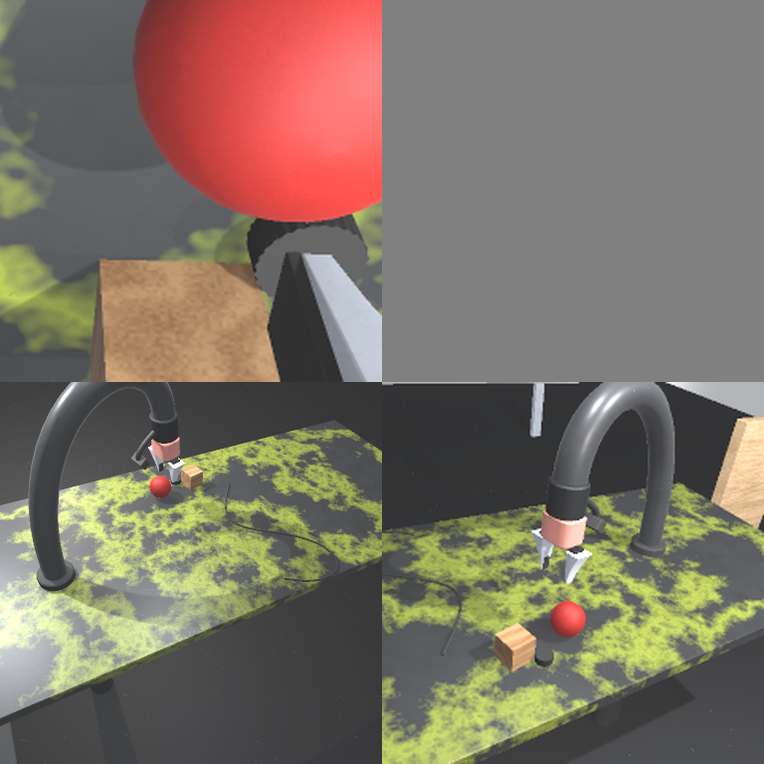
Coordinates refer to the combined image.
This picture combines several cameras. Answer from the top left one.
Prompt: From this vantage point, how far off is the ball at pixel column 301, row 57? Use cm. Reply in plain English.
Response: The ball at pixel column 301, row 57 lies at roughly 13.5 centimetres from the camera.

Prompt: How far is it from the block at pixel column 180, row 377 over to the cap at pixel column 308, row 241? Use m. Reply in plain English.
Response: From the block at pixel column 180, row 377 to the cap at pixel column 308, row 241 it is 0.053 metres.

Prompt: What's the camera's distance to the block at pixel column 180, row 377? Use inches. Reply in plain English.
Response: Seen from the camera, the block at pixel column 180, row 377 lies at a depth of 8.5 inches.

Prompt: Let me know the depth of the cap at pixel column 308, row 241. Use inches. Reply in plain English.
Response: The range from the camera to the cap at pixel column 308, row 241 is 9.1 inches.

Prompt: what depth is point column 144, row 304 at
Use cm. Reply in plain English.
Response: The range from the camera to point column 144, row 304 is 23.4 centimetres.

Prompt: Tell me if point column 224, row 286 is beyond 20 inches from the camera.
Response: no

